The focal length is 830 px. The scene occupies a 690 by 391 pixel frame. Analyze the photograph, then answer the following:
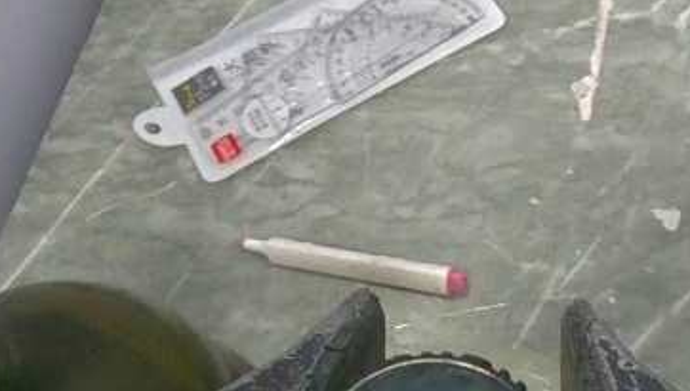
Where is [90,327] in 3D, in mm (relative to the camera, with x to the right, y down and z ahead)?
(-52, 28, 185)

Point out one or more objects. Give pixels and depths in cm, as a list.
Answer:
- ruler packet (324,50): 44.5 cm
- pen (353,266): 38.4 cm

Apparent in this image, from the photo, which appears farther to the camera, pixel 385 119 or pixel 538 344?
pixel 385 119

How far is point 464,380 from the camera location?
0.308ft

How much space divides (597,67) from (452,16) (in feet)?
0.271

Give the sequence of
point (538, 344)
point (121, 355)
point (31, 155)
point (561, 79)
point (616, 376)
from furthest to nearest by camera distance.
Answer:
point (31, 155) → point (561, 79) → point (538, 344) → point (121, 355) → point (616, 376)

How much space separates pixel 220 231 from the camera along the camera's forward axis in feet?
1.363

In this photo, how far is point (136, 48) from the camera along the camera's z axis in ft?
1.577

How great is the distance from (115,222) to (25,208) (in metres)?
0.049

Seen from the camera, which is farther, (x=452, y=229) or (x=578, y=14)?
(x=578, y=14)

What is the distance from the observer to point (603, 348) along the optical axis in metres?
0.109

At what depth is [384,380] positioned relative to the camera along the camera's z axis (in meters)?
0.096

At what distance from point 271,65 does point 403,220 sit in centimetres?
11.5

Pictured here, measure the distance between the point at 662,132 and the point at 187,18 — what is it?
26.7cm

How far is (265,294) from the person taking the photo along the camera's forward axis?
395 mm

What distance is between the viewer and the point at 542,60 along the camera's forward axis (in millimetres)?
416

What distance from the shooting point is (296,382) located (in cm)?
10.2

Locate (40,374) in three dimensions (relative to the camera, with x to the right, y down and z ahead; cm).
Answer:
(-5.8, 3.5, 17.3)
